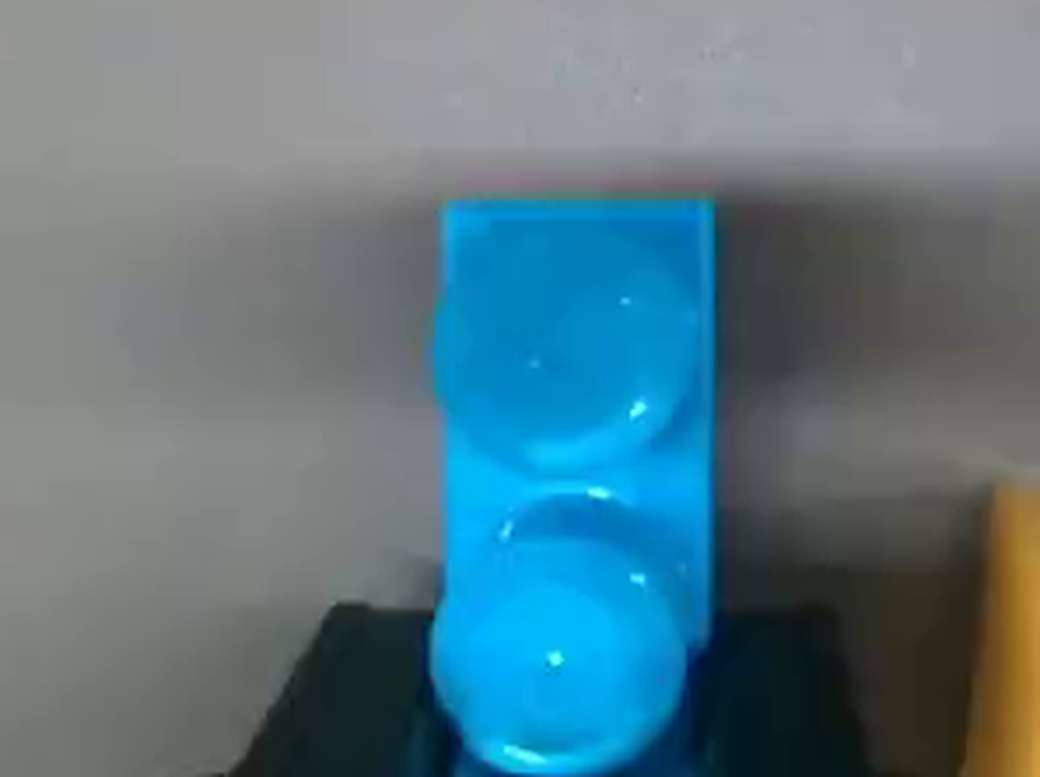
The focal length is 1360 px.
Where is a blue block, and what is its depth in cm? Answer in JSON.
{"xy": [576, 306], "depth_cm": 14.1}
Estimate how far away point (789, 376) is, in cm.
19.0
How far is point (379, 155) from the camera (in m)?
0.192
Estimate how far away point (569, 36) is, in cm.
19.0
